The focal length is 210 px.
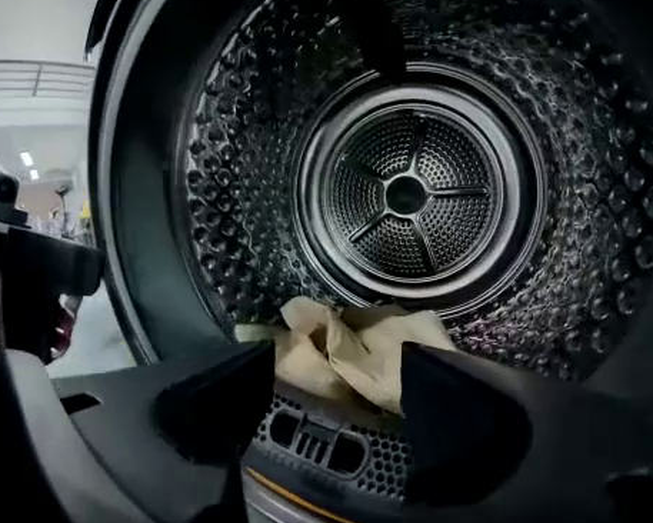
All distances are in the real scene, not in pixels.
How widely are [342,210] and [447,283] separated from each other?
30.9 cm

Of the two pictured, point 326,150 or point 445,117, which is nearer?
point 445,117

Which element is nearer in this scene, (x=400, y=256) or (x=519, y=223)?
(x=519, y=223)

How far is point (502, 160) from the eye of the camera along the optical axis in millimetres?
345

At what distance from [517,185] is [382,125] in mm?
328

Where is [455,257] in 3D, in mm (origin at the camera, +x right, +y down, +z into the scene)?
(292, -3, 447)

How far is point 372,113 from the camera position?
16.38 inches

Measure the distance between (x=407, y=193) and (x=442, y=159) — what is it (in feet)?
0.36

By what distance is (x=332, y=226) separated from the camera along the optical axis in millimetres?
547

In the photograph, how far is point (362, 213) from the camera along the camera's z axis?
0.52 metres

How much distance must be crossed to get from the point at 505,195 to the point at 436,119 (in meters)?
0.22

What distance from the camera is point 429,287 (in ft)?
1.56

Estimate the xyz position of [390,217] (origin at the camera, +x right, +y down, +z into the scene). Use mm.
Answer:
(154, -103, 497)

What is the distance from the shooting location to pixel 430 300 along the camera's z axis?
18.34 inches

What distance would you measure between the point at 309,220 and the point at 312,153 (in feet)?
0.55

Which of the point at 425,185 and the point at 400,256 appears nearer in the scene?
the point at 425,185

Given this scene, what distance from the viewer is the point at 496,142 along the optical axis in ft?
1.10

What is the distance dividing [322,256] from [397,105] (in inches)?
15.98

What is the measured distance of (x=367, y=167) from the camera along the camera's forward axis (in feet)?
1.58

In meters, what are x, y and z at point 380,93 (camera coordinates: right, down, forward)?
(0.118, -0.366, 0.383)

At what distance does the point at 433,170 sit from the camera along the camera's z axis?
42.6cm
